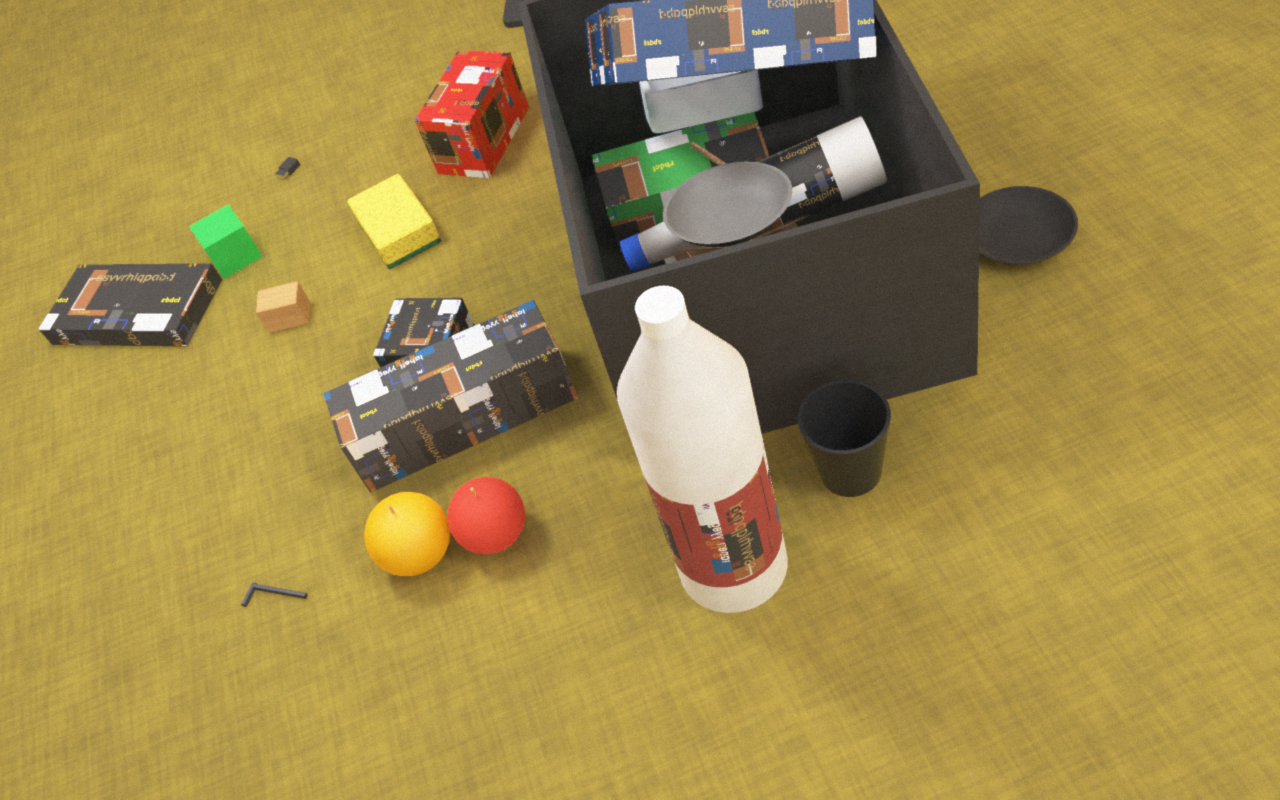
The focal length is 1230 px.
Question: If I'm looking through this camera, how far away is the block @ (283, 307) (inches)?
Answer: It's 48.9 inches away.

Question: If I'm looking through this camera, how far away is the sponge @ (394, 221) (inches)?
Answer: It's 50.6 inches away.

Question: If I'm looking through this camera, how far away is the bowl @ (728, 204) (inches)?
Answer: It's 40.5 inches away.

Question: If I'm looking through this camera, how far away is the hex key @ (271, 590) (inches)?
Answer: It's 41.7 inches away.

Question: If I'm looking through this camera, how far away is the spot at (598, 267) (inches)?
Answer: It's 44.8 inches away.

